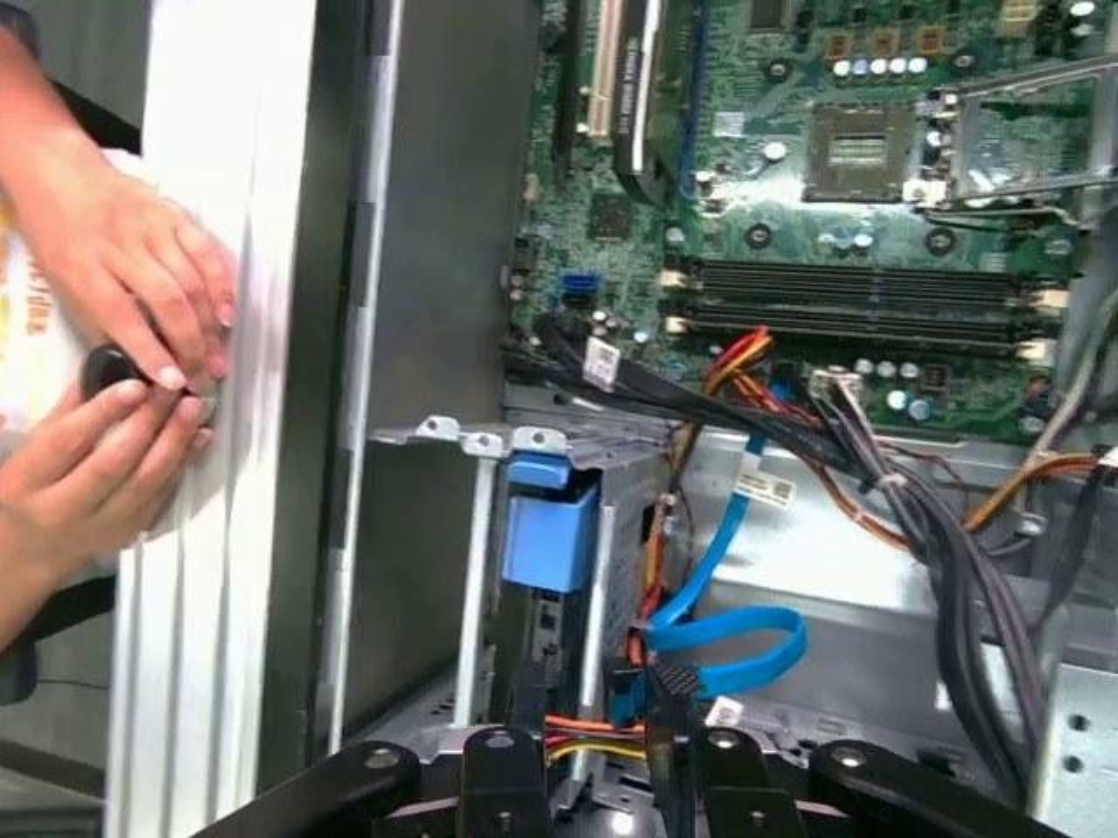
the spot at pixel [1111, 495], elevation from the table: 3.8 in
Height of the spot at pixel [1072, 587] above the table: 3.5 in
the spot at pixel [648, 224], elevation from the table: 0.7 in
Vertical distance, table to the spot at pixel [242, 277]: 0.0 in
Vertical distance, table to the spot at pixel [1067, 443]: 0.7 in
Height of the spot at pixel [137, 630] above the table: 0.0 in
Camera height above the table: 13.8 in
